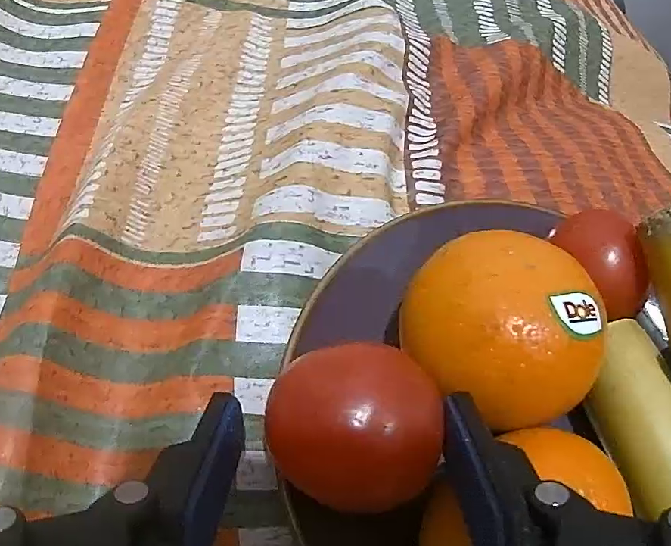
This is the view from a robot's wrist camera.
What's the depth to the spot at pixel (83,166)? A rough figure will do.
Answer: 0.19 metres.
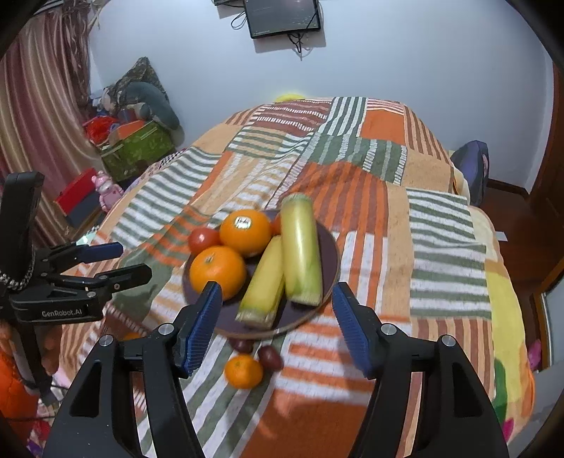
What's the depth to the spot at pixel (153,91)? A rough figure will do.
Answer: 1.11 metres.
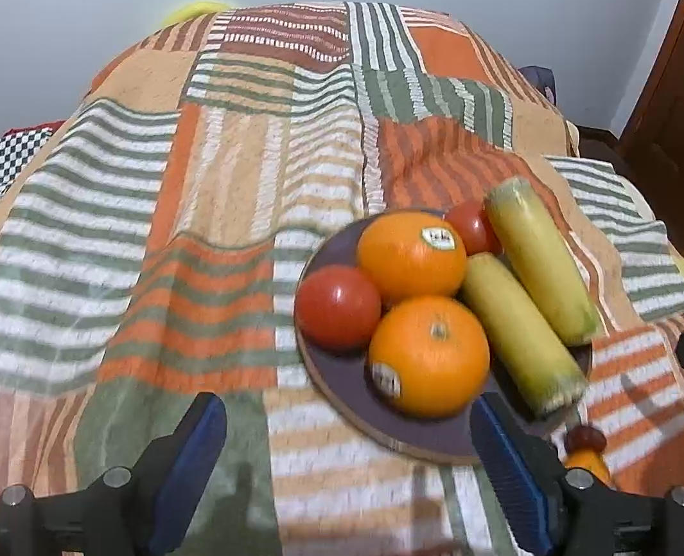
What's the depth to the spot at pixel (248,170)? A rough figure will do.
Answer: 0.33 metres.
